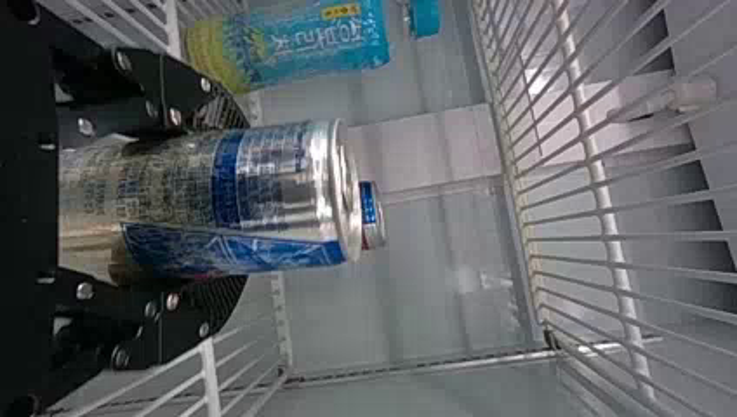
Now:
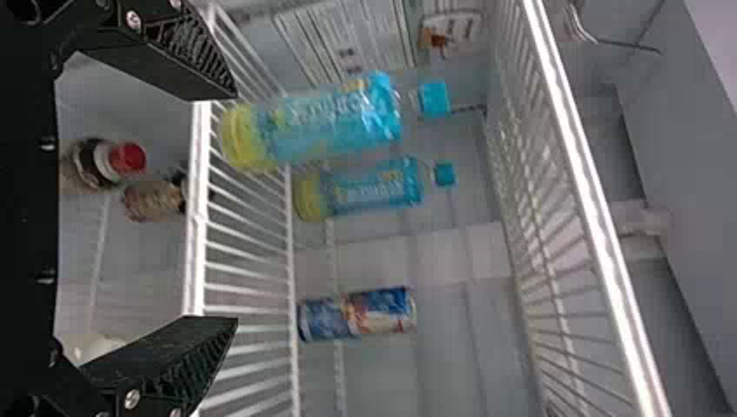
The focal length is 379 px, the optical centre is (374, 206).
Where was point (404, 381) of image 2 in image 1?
[365, 311]
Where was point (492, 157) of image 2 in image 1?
[478, 16]
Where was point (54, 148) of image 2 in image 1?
on the gripper
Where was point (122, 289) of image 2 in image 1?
out of view
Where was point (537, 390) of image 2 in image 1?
[530, 310]
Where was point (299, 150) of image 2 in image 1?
out of view
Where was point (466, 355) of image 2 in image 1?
[443, 275]
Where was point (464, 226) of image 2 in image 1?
[441, 112]
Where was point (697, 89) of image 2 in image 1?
out of view
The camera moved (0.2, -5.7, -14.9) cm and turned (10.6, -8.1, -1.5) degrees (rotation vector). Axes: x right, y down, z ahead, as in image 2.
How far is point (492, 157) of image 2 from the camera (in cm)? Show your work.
In image 1: (478, 16)
Lens distortion: small
Without the rotation = (478, 16) rotated by (-10.6, 8.1, 1.5) degrees = (533, 94)
Disparity in y = 94 − 157 = -63 px
Pixels from centre = 94 − 206 = -112 px
Depth = (focal length × move down − pixels from centre × move ahead) ÷ disparity = (379 × (-5.7) − (-112) × (-14.9)) ÷ (-63) = (-2160.3 − 1668.8) ÷ (-63) = -3829.1 ÷ (-63) = 60.8 cm
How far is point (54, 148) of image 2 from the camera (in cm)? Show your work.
In image 1: it moves with the camera, so can't triangulate
Depth by eye ≈ 8.3 cm
